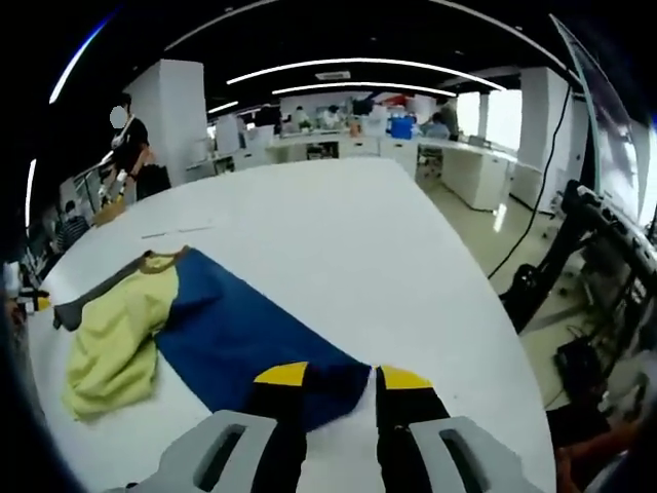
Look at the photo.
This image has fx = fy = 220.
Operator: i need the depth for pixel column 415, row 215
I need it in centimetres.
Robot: It's roughly 36.9 cm from the lens.
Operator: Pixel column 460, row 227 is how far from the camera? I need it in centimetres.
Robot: 193.6 cm from the camera.
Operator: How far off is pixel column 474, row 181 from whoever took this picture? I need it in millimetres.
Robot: The depth is 2105 mm.
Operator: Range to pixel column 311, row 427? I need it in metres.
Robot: Estimated at 0.120 m.
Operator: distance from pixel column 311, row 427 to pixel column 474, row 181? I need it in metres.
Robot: They're about 2.794 m apart.
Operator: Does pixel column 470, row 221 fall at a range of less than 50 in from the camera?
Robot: Nope.
